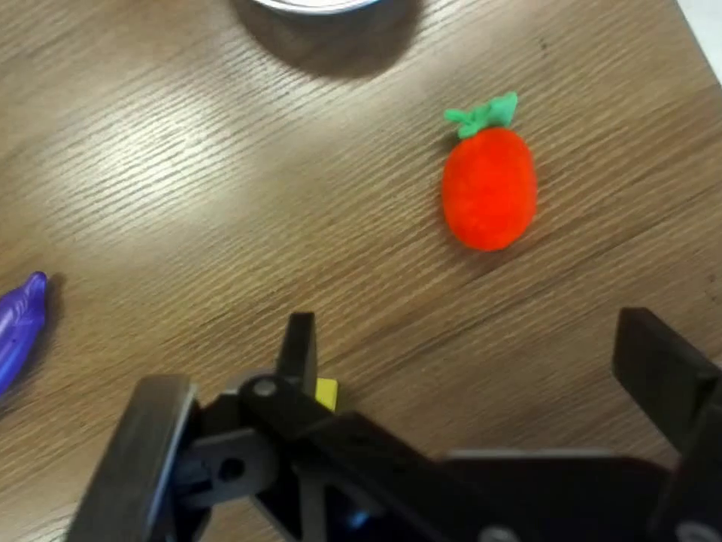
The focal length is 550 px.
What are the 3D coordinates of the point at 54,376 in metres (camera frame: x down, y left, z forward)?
(0.056, 0.163, 0.298)

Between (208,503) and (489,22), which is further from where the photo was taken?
(489,22)

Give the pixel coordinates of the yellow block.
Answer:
[326, 393]

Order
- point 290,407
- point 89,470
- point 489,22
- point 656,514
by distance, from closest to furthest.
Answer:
point 656,514 → point 290,407 → point 489,22 → point 89,470

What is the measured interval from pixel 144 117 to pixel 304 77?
0.09 metres

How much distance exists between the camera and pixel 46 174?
0.948ft

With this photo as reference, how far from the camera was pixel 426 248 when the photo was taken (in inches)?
11.32

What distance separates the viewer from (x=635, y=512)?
3.31 inches

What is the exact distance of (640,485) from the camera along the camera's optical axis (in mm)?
90

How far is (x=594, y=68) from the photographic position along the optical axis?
0.28 meters

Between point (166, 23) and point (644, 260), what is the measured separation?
0.898 feet

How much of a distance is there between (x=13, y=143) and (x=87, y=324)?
100 millimetres

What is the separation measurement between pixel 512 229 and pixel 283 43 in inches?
5.83

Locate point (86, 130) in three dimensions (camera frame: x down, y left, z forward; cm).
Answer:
(-7.2, 14.1, 28.7)

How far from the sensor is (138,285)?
29.3 cm

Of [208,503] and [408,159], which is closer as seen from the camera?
[208,503]

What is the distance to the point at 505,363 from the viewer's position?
29.2 centimetres

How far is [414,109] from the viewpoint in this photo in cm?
28.2
